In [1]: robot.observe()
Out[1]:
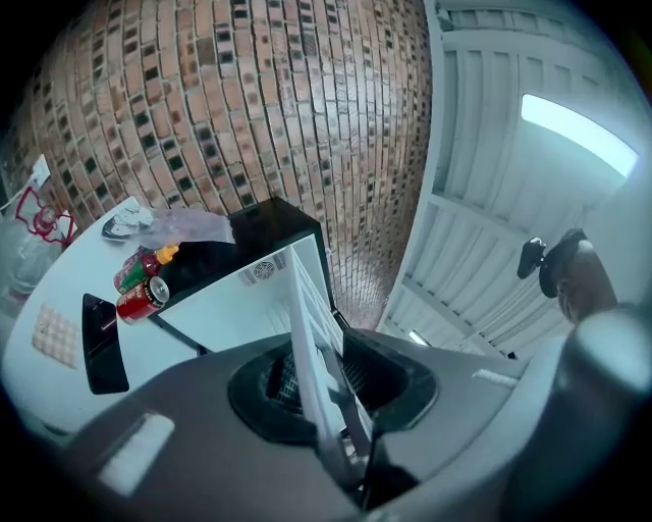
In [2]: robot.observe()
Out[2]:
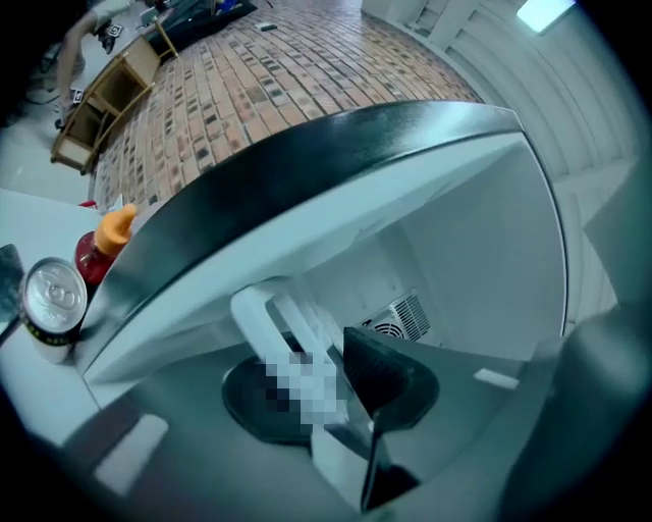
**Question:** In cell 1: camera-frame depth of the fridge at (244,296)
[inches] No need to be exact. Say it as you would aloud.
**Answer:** Twenty-three inches.

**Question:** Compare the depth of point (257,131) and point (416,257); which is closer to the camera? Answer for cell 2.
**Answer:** Point (416,257).

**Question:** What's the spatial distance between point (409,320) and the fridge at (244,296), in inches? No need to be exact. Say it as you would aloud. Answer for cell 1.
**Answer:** One hundred thirty-eight inches.

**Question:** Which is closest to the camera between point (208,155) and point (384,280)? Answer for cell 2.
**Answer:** Point (384,280).

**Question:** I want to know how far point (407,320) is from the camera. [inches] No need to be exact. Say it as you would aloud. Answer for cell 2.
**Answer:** Ten inches.

